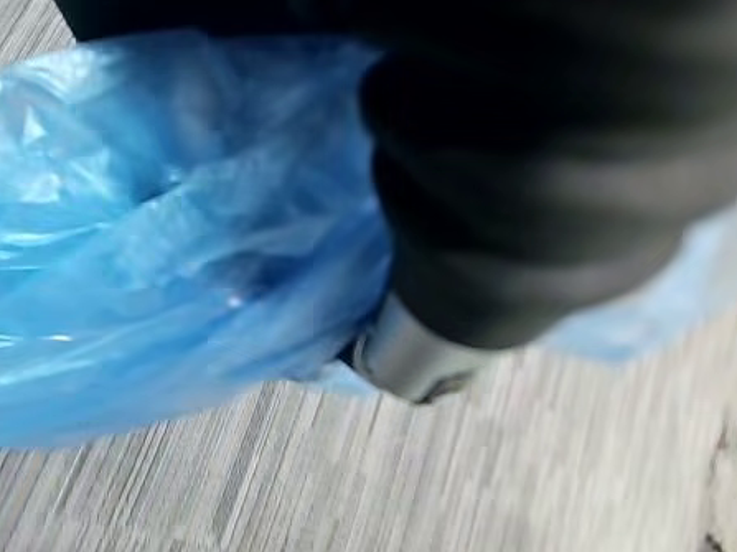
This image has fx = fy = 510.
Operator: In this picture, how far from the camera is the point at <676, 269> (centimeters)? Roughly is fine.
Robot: 16 centimeters.
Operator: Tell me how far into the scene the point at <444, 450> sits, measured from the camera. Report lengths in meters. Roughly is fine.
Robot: 1.17 meters.
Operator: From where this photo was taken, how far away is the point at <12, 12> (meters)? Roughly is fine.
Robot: 0.52 meters.
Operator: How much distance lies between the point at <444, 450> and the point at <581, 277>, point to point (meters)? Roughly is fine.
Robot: 1.17 meters.
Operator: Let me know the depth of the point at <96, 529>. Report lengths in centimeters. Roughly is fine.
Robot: 60 centimeters.
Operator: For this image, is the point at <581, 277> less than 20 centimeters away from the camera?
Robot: Yes.
